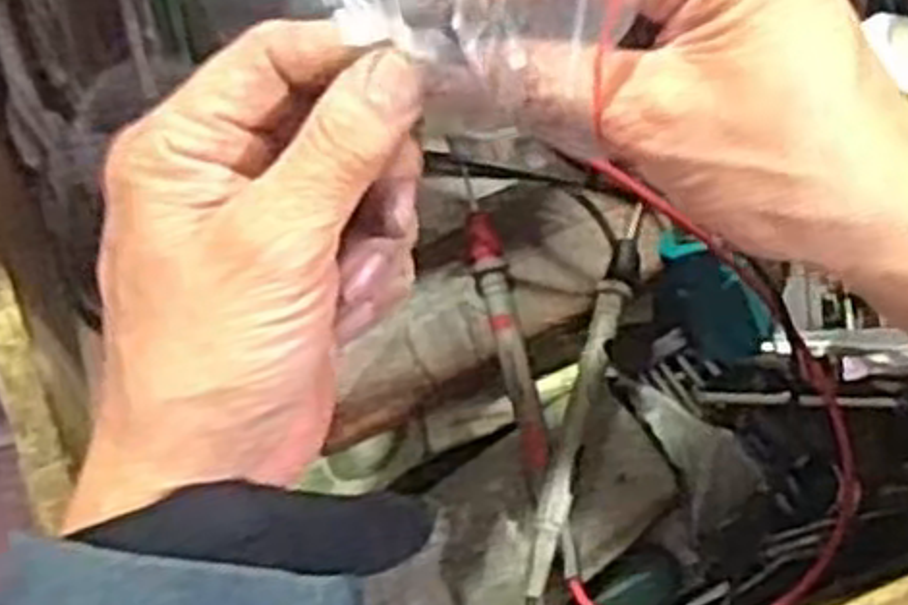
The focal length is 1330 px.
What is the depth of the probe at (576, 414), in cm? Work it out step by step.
Endpoints: (613, 219), (538, 604)
Actual span ~ 13.6 cm
Span in pixels = sqrt((613 - 538)**2 + (604 - 219)**2) = 392 px
Depth = focal length * actual span / span in pixels = 1330 * 13.6 / 392 = 46.1 cm
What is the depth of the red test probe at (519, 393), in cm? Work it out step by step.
Endpoints: (486, 207), (562, 569)
Actual span ~ 12.8 cm
Span in pixels = sqrt((562 - 486)**2 + (569 - 207)**2) = 370 px
Depth = focal length * actual span / span in pixels = 1330 * 12.8 / 370 = 46.0 cm
